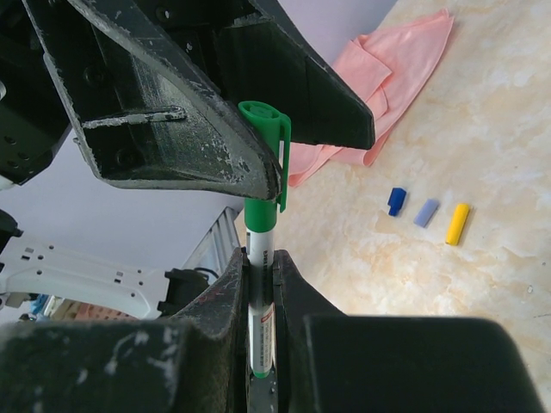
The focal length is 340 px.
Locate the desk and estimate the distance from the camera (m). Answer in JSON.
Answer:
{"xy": [491, 129], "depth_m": 0.348}

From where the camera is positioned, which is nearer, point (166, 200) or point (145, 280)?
point (145, 280)

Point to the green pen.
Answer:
(260,323)

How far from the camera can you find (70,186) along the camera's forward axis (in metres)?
0.680

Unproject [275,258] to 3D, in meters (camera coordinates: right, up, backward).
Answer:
(0.000, -0.019, -0.127)

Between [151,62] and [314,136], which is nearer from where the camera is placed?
[151,62]

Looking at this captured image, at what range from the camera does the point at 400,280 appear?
0.361 metres

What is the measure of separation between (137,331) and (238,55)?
13.0 centimetres

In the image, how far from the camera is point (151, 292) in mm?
460

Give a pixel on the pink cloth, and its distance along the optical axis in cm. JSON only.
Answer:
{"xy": [396, 60], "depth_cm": 51.7}

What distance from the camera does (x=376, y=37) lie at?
22.93 inches

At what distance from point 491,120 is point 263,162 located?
1.186 ft

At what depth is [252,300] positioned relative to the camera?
8.9 cm

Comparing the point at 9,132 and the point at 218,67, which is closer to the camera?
the point at 218,67

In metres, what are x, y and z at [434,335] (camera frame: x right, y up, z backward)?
(0.016, -0.012, -0.033)

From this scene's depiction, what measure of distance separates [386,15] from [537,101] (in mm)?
370

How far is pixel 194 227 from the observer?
2.674 ft

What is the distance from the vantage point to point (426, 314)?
0.323 meters

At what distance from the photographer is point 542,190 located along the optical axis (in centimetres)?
28.7

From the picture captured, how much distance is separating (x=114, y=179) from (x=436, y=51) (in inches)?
18.74
